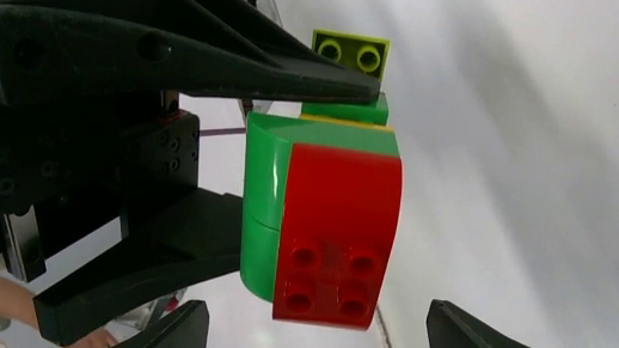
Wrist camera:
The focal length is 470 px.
Prompt: Estimate the straight-line distance from the gripper tips to the lime green lego located at [360, 53]. A rough figure will do.
Response: 10 cm

